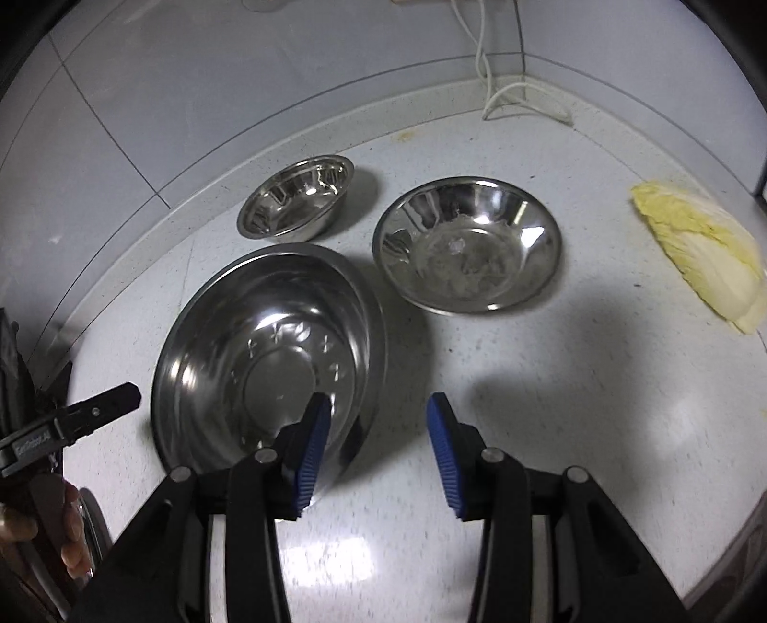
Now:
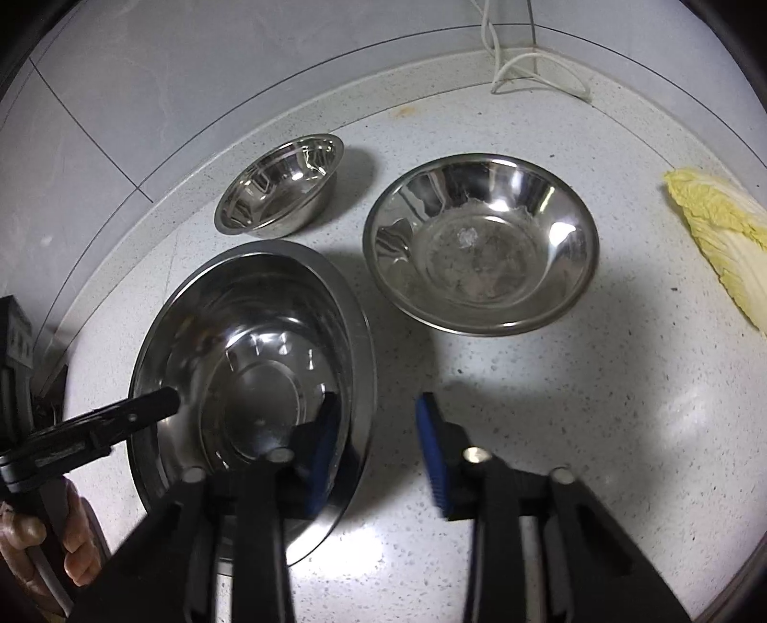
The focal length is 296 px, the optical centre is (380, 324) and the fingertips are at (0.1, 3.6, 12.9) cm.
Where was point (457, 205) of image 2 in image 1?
[448, 220]
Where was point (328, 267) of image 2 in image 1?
[347, 265]
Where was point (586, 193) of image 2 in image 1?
[559, 208]
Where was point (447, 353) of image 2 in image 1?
[440, 337]
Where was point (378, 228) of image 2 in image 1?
[385, 234]
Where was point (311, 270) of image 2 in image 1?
[333, 266]
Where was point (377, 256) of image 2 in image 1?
[384, 256]
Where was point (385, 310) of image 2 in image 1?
[390, 302]
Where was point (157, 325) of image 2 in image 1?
[184, 316]
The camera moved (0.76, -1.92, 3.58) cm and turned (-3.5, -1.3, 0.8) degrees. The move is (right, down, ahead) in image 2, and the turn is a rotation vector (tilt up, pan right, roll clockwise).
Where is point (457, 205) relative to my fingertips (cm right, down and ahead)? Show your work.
Same point in image 1: (448, 220)
Lens distortion: small
Without the rotation = (448, 220) rotated by (3.5, 1.3, -0.8) degrees = (455, 198)
Parallax in y = 198 - 205 = -7 px, too small to triangulate
Depth ≈ 17.6 cm
Right of the camera ≈ 5.0 cm
Down from the camera ≈ -7.7 cm
Offset = (right, down, depth) - fingertips = (5.0, -7.7, 17.6) - (0.1, 3.6, 12.9) = (4.9, -11.3, 4.7) cm
Between the fingers? no
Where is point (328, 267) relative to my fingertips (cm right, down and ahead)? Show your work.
Same point in image 1: (347, 265)
Lens distortion: small
Without the rotation = (347, 265) rotated by (3.5, 1.3, -0.8) degrees = (352, 247)
Parallax in x = 352 - 328 = 24 px
Pixels from centre = 352 - 380 = -28 px
Depth = (focal length * move right - pixels from centre * move ahead) / parallax = (296 * 0.76 - (-28) * 3.58) / 24 = (224.96 - (-100.24)) / 24 = 325.2 / 24 = 13.5 cm
Right of the camera ≈ -2.5 cm
Down from the camera ≈ -2.7 cm
Offset = (right, down, depth) - fingertips = (-2.5, -2.7, 13.5) - (0.1, 3.6, 12.9) = (-2.6, -6.3, 0.6) cm
Between the fingers? no
